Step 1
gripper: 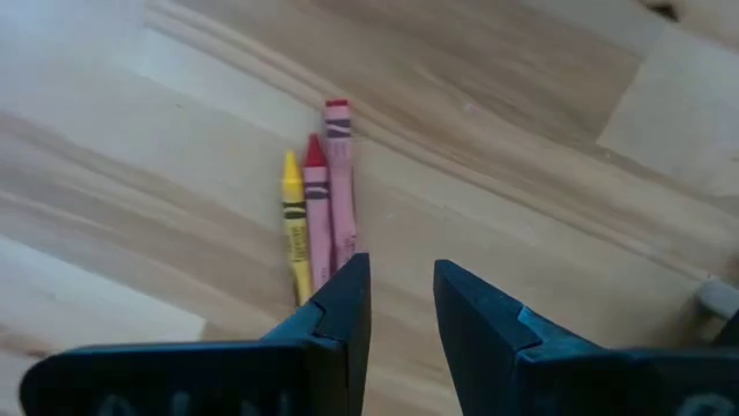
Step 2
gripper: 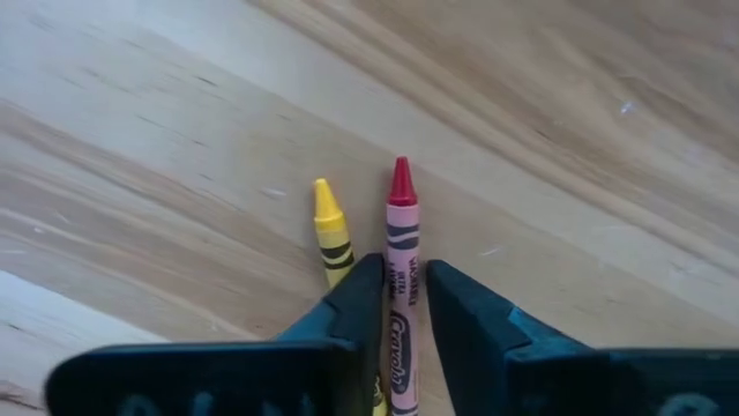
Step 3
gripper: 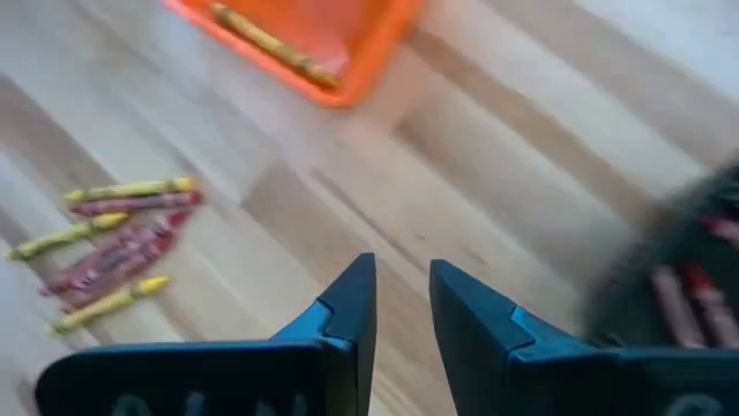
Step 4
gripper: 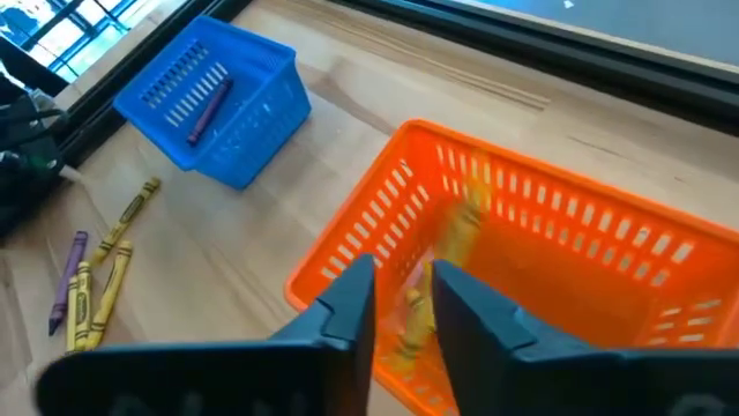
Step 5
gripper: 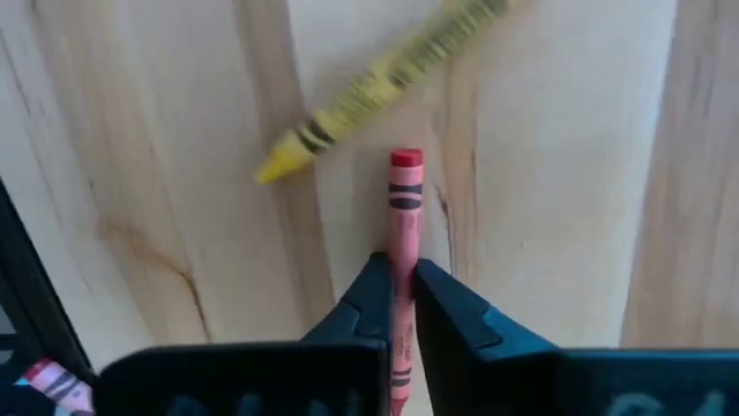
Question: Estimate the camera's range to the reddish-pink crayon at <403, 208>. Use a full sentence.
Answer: In camera coordinates, the reddish-pink crayon at <403, 208> has a depth of 9.0 cm.

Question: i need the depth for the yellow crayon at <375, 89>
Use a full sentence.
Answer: Along the camera's viewing axis, the yellow crayon at <375, 89> is 8.0 cm out.

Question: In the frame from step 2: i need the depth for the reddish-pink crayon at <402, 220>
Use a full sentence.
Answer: In camera coordinates, the reddish-pink crayon at <402, 220> has a depth of 9.0 cm.

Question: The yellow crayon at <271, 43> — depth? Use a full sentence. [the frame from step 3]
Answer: The estimated depth of the yellow crayon at <271, 43> from the camera is 22.0 cm.

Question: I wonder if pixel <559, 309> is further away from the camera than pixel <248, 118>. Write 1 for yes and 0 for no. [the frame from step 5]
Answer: 1

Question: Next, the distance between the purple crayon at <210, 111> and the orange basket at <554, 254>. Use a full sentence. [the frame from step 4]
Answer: The distance from the purple crayon at <210, 111> to the orange basket at <554, 254> is 32.1 cm.

